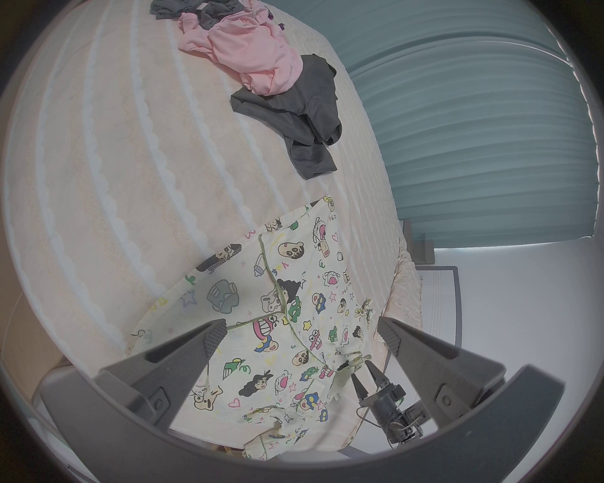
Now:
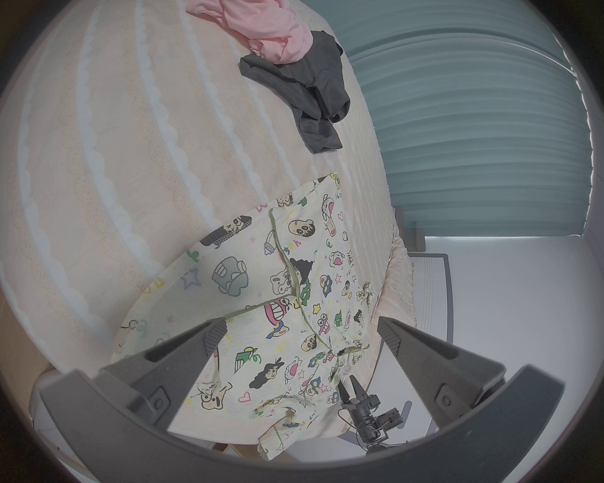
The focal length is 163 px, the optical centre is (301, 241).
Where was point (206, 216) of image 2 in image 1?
[201, 247]
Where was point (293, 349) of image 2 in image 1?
[283, 363]
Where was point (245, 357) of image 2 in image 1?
[233, 366]
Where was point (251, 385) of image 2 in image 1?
[241, 392]
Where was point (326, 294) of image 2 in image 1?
[319, 311]
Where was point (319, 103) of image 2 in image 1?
[311, 129]
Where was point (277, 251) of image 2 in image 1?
[266, 272]
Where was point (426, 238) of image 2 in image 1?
[435, 250]
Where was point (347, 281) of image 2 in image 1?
[343, 299]
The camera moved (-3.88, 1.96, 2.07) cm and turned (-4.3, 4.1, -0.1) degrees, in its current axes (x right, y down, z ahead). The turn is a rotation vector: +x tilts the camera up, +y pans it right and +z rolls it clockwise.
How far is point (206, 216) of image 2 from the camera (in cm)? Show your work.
In image 1: (201, 247)
Lens distortion: too large to triangulate
Estimated depth ≈ 15.7 cm
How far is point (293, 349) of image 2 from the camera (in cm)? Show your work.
In image 1: (283, 363)
Lens distortion: too large to triangulate
Estimated depth ≈ 25.3 cm
